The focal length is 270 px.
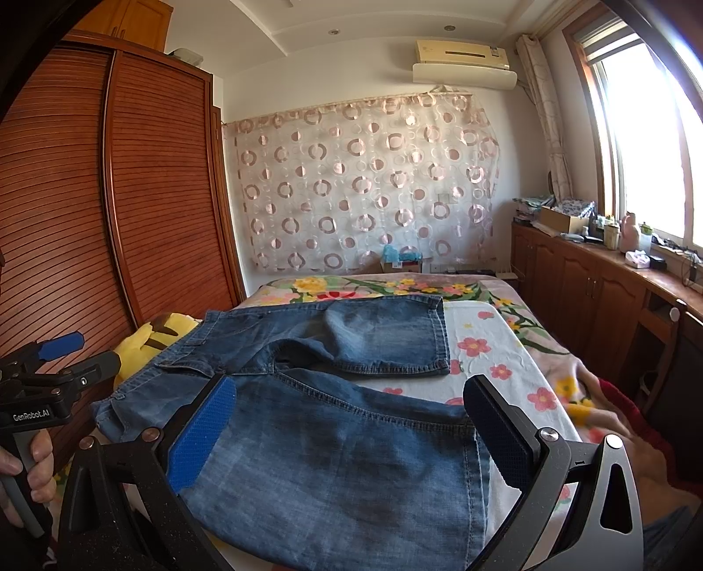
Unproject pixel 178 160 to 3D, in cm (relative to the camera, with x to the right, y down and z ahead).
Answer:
(-81.7, -71.3, 105.3)

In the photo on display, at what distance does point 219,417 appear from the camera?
101 millimetres

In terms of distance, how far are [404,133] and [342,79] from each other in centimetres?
73.3

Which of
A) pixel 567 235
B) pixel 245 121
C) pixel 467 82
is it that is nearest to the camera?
pixel 567 235

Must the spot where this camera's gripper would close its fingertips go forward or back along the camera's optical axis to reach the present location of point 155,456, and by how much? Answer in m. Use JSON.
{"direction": "back", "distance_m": 0.071}

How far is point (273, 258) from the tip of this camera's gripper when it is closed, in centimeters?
240.0

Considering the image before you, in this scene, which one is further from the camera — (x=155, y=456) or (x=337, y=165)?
(x=337, y=165)

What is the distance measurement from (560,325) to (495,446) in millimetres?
1706

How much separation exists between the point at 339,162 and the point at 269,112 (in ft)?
2.694

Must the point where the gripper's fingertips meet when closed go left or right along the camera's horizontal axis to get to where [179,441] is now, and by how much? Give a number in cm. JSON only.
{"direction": "left", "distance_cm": 5.3}

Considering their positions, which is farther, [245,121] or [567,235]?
[245,121]

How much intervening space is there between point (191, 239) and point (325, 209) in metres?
1.227

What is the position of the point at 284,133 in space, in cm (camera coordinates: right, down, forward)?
(-51.8, -146.6, 201.6)

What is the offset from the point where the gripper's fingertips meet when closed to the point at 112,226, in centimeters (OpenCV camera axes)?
(-86.6, -32.8, 60.5)

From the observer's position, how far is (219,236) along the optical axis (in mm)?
1449

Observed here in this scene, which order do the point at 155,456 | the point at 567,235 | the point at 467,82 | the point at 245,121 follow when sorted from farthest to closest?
the point at 245,121 > the point at 467,82 > the point at 567,235 > the point at 155,456

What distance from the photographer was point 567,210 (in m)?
1.232

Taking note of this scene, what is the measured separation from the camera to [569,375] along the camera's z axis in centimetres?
44.4

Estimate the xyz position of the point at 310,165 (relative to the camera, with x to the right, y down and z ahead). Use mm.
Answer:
(-278, -1149, 2083)

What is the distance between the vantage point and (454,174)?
1.880 metres

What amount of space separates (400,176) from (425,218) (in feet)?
1.268

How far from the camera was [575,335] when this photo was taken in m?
1.109

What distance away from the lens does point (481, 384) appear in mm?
101

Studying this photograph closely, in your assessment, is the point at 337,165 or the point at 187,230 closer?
the point at 187,230

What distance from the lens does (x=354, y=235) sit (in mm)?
2209

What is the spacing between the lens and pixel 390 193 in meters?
2.056

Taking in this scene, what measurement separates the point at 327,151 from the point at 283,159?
38.7 centimetres
